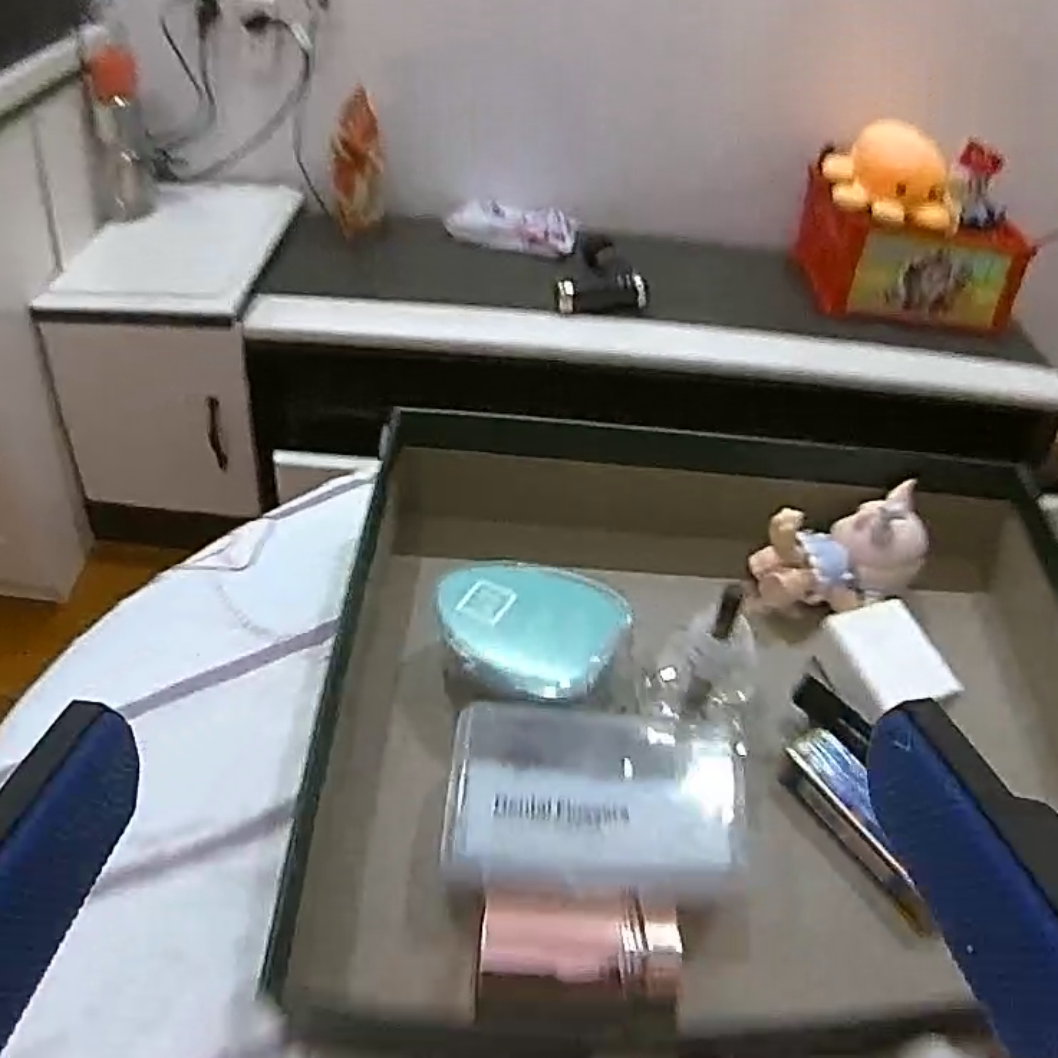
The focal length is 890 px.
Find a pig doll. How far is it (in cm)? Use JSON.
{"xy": [846, 563], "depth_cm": 34.1}
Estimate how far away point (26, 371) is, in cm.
106.8
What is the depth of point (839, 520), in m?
0.361
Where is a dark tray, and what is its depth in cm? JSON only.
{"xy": [325, 800], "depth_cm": 23.5}
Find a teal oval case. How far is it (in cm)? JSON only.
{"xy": [530, 636], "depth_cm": 29.2}
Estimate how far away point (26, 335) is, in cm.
106.2
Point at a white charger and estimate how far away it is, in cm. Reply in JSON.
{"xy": [887, 656], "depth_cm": 30.2}
